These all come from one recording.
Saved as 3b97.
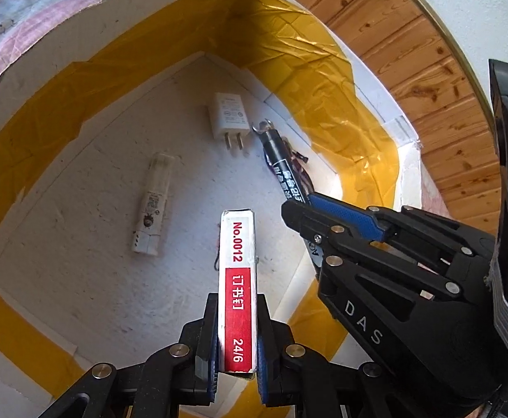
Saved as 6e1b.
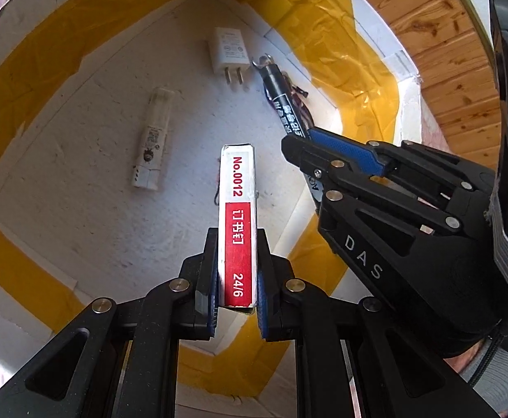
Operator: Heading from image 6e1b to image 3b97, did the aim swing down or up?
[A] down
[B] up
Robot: [B] up
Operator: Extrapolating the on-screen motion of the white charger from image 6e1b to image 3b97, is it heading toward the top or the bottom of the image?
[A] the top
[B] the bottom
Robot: [B] the bottom
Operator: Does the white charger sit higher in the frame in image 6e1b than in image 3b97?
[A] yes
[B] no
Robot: [A] yes
